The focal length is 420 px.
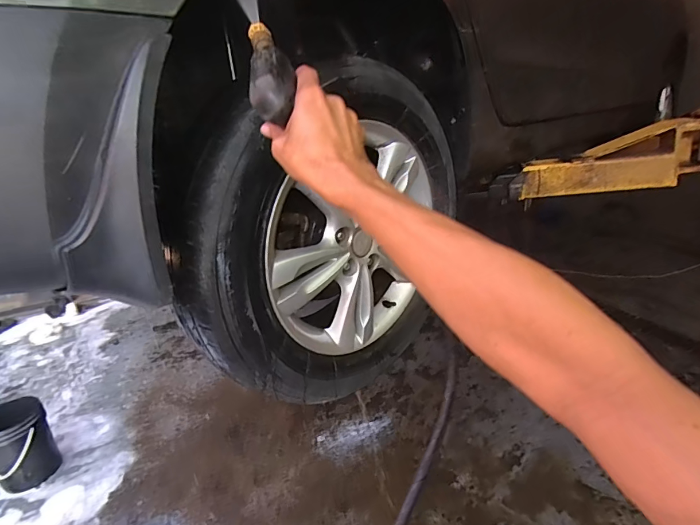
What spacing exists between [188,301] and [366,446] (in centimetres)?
174.2

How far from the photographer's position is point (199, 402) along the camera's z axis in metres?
2.57

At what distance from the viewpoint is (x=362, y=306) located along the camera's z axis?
0.89 metres

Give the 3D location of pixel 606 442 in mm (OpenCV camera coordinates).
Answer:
(149, 105, 246)

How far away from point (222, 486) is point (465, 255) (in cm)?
209.6

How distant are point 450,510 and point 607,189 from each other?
1393 mm

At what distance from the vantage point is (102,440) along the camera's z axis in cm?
234.4

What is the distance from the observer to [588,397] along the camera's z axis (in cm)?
26.1

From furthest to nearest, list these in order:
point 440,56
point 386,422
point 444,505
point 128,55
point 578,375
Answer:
point 386,422
point 444,505
point 440,56
point 128,55
point 578,375

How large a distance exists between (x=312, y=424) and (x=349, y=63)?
6.689ft

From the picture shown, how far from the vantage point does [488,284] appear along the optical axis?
0.992ft

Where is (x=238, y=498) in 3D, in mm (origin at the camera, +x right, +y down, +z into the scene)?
(-507, 1076, 1925)

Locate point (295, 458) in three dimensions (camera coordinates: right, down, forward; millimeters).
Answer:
(-273, 978, 2108)

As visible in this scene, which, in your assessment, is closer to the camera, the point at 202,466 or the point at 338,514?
the point at 338,514

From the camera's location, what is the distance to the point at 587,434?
10.23 inches

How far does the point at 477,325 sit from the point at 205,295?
44.2cm

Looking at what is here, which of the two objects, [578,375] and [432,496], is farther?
[432,496]

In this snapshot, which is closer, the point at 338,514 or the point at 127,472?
the point at 338,514

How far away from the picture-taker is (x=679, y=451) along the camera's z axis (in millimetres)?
212

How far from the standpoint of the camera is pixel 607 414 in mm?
249

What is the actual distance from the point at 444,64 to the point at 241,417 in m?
2.09

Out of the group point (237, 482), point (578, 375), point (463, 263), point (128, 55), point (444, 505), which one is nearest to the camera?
point (578, 375)

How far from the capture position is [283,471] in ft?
6.70
